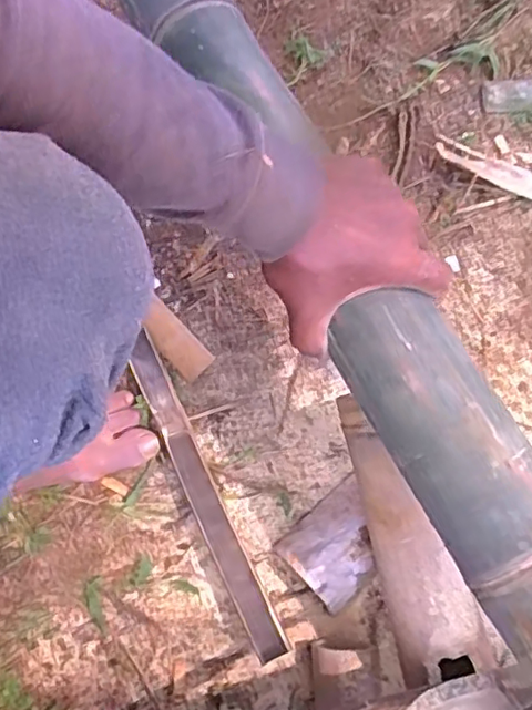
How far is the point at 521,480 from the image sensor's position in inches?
15.32

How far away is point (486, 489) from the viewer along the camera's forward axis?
1.271 ft

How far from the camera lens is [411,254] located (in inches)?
15.37

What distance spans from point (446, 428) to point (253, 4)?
0.565m

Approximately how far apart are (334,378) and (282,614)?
0.227 metres

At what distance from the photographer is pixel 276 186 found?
34.2cm

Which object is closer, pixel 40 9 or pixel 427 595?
pixel 40 9

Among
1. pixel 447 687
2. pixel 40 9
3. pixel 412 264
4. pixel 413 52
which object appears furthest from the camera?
pixel 413 52

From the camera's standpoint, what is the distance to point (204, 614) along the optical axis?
58.5cm

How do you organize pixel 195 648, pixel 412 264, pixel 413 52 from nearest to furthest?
1. pixel 412 264
2. pixel 195 648
3. pixel 413 52

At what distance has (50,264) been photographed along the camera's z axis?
0.208 metres

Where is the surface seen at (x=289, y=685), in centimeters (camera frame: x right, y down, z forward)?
(1.9, 29.1, 58.2)

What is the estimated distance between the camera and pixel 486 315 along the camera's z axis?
692 millimetres

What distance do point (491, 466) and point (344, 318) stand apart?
0.399 ft

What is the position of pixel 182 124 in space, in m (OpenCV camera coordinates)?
(-0.041, -0.112, 0.308)

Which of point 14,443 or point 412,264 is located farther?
point 412,264

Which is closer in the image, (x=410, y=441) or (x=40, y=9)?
(x=40, y=9)

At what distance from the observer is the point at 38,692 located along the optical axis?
54.3 centimetres

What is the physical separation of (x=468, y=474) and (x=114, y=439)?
318 mm

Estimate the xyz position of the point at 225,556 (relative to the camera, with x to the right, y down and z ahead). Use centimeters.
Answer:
(-3.7, 17.6, 56.6)

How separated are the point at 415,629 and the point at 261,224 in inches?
13.64

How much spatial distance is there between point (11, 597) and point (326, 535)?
28.5 centimetres

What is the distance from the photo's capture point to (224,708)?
1.836 feet
